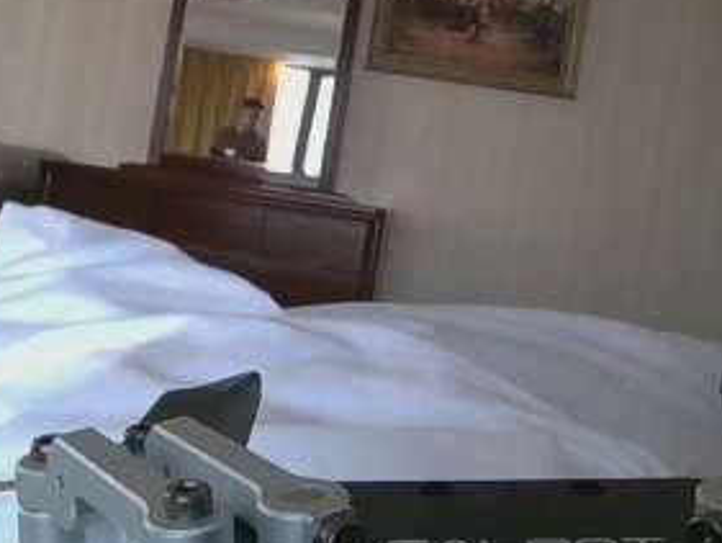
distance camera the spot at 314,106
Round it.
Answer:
3.72 m
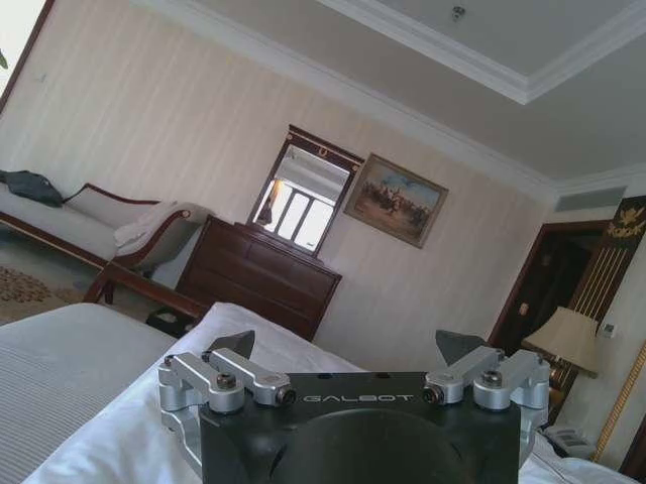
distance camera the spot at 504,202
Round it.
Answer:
3.65 m
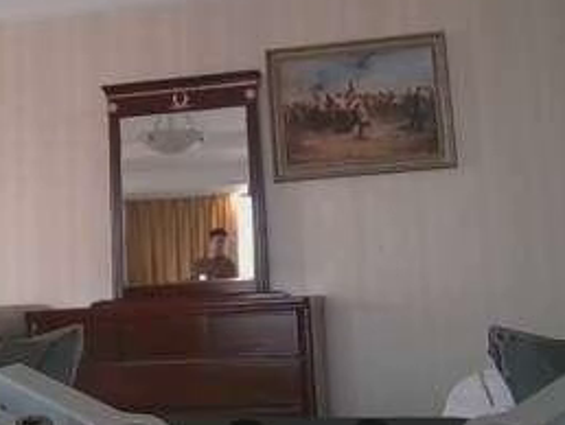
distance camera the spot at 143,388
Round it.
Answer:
3.34 m
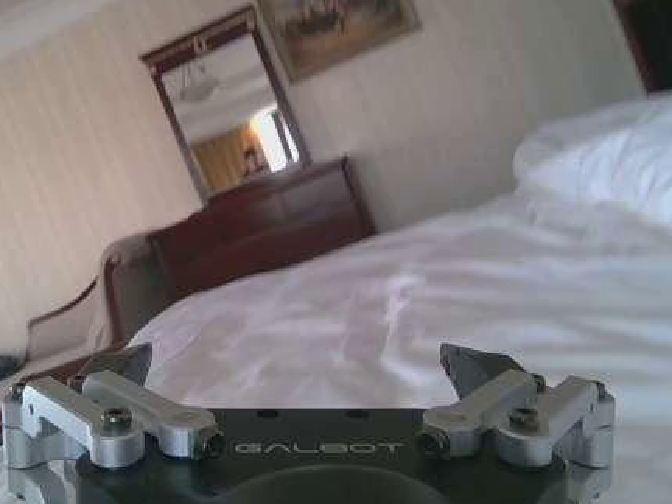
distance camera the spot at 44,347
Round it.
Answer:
3.67 m
